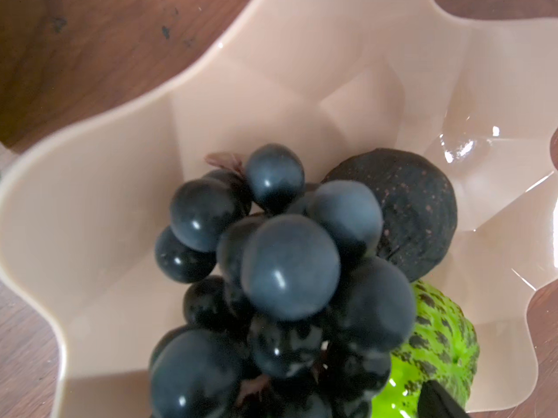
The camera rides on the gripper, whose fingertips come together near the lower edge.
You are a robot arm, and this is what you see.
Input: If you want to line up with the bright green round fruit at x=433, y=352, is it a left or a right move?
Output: right
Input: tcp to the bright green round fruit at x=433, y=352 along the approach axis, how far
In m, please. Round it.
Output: 0.03
